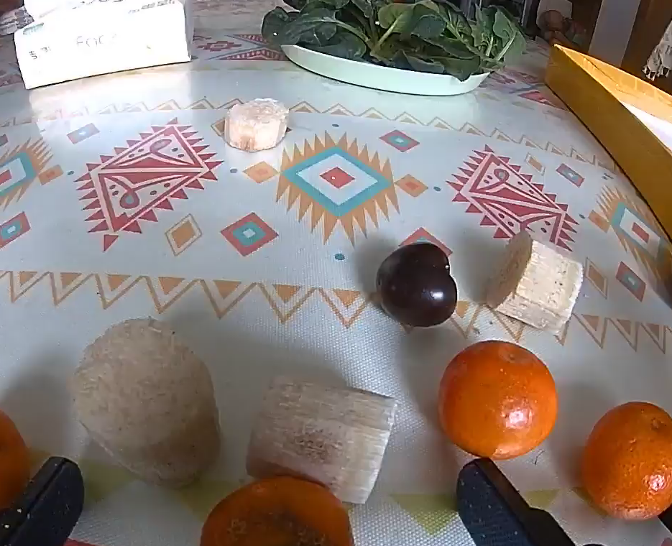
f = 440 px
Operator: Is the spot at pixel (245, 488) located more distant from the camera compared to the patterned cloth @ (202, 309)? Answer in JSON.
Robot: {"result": false}
